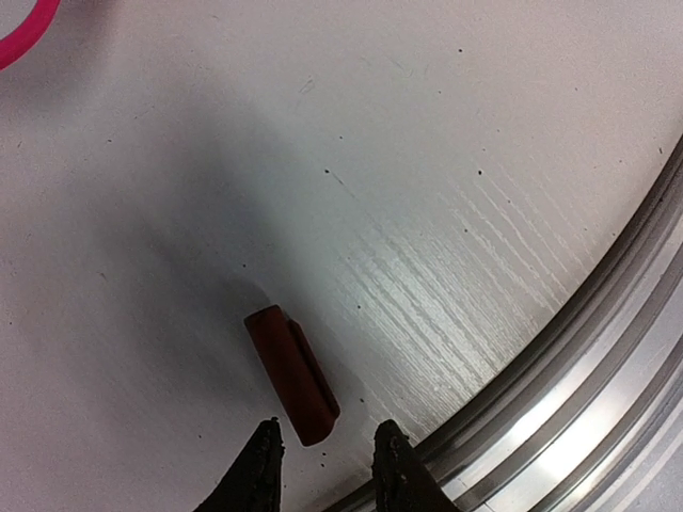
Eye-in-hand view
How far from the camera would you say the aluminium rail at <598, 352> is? Roughly 96 mm.
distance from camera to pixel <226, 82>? Maybe 105 mm.
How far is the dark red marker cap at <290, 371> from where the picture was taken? 98 mm.
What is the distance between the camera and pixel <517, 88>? About 106 mm from the camera.
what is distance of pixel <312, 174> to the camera Close to 105 mm.
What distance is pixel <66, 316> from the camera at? About 105 mm.
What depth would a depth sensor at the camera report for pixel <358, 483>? I'd say 106 mm.
